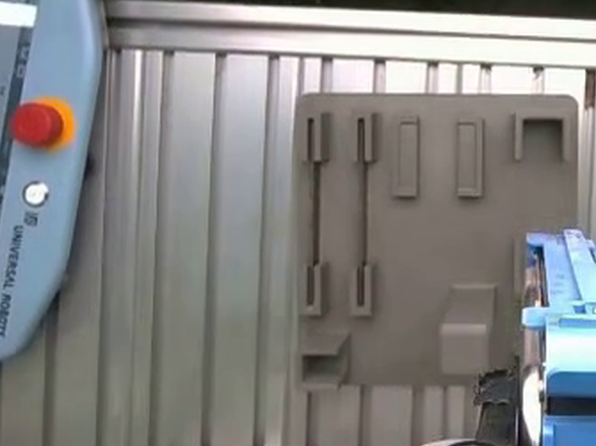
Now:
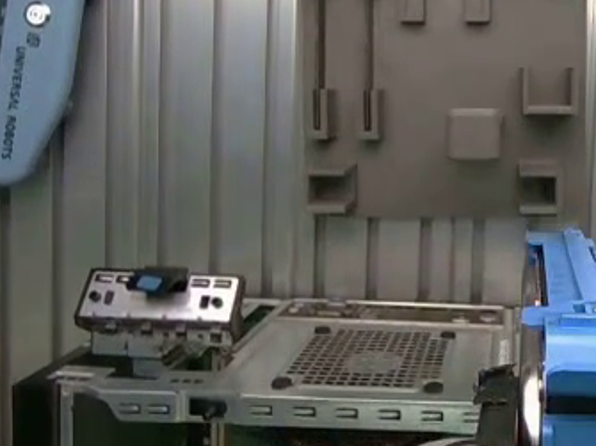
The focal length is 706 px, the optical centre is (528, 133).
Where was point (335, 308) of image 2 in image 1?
out of view
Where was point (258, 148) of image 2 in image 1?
[252, 316]
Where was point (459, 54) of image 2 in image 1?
[452, 225]
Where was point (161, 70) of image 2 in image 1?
[156, 238]
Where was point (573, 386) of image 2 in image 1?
moved
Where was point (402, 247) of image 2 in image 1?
[395, 415]
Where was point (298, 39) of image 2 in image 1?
[292, 210]
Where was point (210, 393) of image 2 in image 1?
out of view
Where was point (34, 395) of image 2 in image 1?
out of view
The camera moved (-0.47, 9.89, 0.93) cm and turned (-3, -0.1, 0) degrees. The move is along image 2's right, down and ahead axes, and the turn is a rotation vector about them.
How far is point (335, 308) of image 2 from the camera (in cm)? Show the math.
Same point in image 1: out of view, so can't triangulate
Depth by eye ~ 49.9 cm
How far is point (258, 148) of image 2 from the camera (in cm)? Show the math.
Same point in image 1: (252, 316)
Lens distortion: small
Without the rotation = (252, 316) rotated by (3, 0.1, 0) degrees = (257, 277)
Shift in y = 277 - 148 = 129 px
Pixels from centre = 277 - 133 = 144 px
Depth = (focal length * move down - pixels from centre * move ahead) / shift = (706 * 9.89 - 144 * 0.93) / 129 = (6982.34 - 133.92) / 129 = 6848.42 / 129 = 53.1 cm
